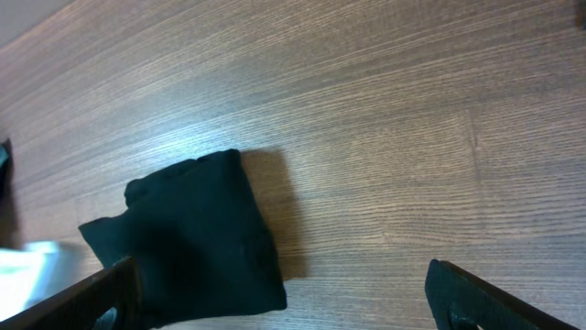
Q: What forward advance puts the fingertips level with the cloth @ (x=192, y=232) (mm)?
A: 154 mm
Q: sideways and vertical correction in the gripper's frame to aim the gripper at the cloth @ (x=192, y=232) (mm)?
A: Left 93 mm; down 103 mm
